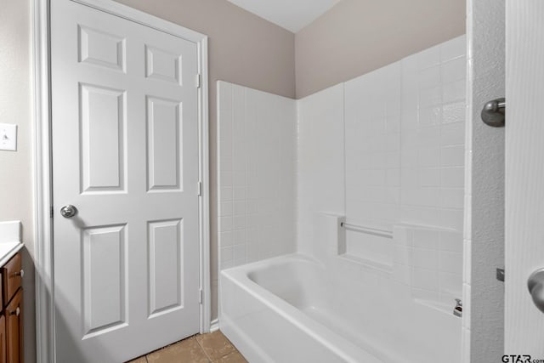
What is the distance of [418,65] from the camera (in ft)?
4.74

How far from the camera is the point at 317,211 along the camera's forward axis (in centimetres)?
209

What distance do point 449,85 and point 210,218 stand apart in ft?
5.53

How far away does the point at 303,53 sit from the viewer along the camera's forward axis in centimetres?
226

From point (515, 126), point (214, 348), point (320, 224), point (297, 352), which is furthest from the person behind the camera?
point (320, 224)

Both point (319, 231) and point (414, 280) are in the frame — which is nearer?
point (414, 280)

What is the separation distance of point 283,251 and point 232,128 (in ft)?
3.72

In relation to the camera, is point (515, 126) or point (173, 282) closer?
point (515, 126)

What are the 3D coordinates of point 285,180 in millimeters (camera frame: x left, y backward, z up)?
(-117, -2180, 8)

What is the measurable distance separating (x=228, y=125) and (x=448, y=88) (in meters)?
1.39

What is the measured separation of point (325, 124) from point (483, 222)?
1.58m

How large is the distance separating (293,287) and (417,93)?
163 centimetres

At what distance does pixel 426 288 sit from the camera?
1.36 metres

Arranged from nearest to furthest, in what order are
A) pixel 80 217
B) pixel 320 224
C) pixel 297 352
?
pixel 297 352 < pixel 80 217 < pixel 320 224

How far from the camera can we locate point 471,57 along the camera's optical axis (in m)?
0.54

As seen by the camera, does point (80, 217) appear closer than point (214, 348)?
Yes

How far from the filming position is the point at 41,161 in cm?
124

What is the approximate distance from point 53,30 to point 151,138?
69cm

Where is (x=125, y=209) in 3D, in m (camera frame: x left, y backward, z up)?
(0.88, -1.47, -0.17)

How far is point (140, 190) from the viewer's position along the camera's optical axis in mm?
1524

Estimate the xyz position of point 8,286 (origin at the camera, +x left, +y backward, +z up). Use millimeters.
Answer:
(1060, -985, -424)

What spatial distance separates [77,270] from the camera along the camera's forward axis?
133 centimetres

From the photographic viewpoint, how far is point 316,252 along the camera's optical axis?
206 cm
